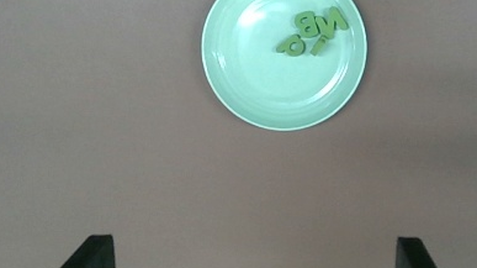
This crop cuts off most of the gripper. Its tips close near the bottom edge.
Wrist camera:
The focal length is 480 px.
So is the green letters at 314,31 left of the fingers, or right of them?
Hmm, right.

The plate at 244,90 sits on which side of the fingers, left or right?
I'd say left.

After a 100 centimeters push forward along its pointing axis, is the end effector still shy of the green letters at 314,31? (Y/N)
N

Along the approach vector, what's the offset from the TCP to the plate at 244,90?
44.1 centimeters forward.

